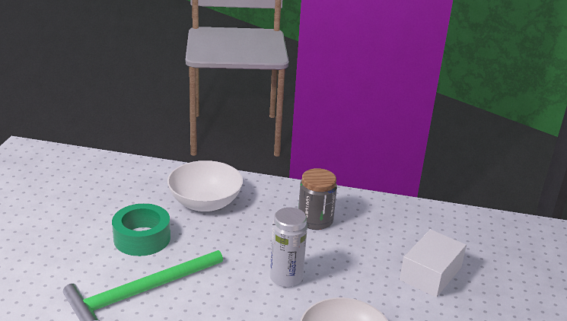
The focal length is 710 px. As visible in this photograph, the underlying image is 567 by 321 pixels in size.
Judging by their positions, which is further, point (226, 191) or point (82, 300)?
point (226, 191)

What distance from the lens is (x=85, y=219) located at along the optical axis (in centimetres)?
148.5

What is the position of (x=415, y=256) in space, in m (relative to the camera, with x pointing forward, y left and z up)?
(1.340, -0.252, -0.183)

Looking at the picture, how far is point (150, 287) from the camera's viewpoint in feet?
4.261

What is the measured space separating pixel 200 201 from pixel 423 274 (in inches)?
18.74

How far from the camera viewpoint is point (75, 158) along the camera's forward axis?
1.690m

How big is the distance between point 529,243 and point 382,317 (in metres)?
0.449

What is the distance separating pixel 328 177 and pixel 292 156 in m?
1.207

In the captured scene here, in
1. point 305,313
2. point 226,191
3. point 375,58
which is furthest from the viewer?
point 375,58

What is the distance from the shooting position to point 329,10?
2360 millimetres

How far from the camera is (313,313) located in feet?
4.080

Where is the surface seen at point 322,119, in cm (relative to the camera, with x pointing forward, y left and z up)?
(256.8, -14.1, 15.1)

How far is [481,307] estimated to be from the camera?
1.313m

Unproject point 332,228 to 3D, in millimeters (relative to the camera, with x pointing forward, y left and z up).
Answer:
(1503, -104, -145)

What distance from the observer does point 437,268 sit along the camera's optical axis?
1.314 m

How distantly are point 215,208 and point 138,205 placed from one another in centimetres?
15.9

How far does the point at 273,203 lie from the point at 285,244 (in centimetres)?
30.1

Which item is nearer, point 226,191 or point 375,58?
point 226,191

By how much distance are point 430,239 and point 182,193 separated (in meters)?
0.548

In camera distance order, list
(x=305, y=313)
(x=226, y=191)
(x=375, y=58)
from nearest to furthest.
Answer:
(x=305, y=313) → (x=226, y=191) → (x=375, y=58)

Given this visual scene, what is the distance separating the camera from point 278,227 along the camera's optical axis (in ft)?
4.172

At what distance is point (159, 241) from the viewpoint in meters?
1.395
